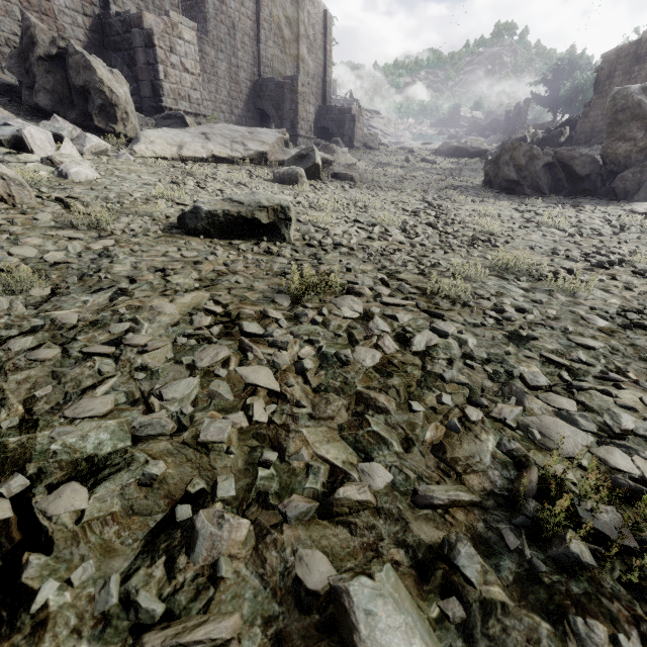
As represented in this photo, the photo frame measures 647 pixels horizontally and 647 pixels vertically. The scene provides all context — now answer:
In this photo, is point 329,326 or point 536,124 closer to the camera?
point 329,326

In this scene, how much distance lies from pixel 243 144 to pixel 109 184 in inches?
228

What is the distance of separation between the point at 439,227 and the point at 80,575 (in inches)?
217

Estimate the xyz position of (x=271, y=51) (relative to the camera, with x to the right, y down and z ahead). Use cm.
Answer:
(-339, -1776, 2109)

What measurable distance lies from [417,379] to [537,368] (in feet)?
2.28

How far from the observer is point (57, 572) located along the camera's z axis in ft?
2.47

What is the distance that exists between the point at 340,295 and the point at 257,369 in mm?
1073

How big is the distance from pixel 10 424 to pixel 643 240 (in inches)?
317

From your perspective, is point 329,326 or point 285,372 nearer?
point 285,372

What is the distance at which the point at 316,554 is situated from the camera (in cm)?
82

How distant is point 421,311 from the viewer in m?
2.23

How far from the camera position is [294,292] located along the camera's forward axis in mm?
2178

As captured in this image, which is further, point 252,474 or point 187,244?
point 187,244

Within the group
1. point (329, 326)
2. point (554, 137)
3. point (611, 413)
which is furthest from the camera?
point (554, 137)

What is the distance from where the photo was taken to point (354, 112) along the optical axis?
27.1 meters

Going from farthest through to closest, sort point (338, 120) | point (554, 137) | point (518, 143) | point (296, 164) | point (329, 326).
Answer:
point (554, 137)
point (338, 120)
point (518, 143)
point (296, 164)
point (329, 326)

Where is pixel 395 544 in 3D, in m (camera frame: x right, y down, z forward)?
(0.19, 0.59, 0.87)

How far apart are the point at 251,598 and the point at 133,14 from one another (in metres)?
17.2

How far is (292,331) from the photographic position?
5.88 feet

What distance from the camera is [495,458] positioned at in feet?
3.78

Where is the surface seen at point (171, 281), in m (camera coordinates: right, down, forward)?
(-1.08, -0.30, 2.29)

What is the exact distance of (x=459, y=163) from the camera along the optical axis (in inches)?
1065

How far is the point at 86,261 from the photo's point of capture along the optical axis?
244 cm
